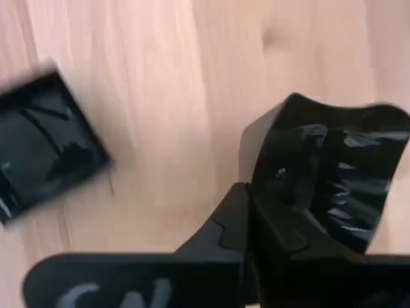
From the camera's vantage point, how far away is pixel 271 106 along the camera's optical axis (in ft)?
0.640

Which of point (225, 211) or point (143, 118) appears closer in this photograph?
point (225, 211)

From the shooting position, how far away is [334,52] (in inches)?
8.14

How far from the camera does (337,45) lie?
0.207 m

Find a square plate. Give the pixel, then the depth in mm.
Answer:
[23, 145], 150 mm

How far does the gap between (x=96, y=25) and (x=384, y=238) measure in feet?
0.866

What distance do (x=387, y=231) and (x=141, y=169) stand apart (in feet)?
0.667

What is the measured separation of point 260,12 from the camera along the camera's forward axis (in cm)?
19.3

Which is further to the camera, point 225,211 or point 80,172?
point 80,172

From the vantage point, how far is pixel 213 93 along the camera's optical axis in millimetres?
186

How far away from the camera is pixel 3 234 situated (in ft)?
0.527

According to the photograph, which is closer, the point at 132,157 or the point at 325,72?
the point at 132,157

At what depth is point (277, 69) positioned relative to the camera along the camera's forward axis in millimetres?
196

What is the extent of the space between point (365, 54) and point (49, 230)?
256mm

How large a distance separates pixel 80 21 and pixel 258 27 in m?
0.114

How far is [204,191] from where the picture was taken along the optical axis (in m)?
0.185

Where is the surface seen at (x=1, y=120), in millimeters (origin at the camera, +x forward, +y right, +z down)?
(148, -103, -17)

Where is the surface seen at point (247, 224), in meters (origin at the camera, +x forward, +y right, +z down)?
(0.071, 0.011, 0.018)
